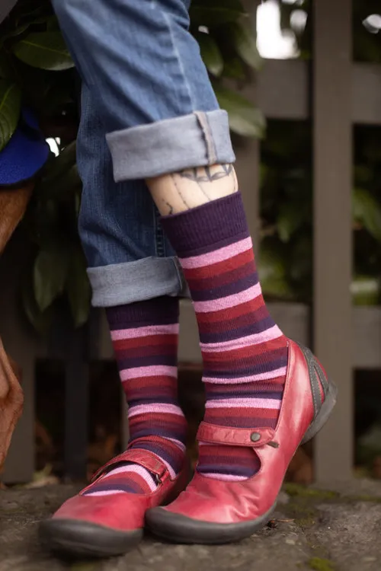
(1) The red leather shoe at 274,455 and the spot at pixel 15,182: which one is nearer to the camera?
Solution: red leather shoe at 274,455
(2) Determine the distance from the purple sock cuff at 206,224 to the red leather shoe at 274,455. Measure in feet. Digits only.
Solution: 0.9
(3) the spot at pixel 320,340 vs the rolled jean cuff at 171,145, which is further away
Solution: spot at pixel 320,340
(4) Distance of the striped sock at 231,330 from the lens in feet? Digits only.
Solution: 4.0
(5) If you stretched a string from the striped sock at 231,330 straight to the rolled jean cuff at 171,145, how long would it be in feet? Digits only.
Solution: 0.8
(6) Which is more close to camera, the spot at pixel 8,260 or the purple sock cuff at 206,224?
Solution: purple sock cuff at 206,224
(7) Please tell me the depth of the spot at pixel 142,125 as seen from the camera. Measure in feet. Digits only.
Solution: 3.7
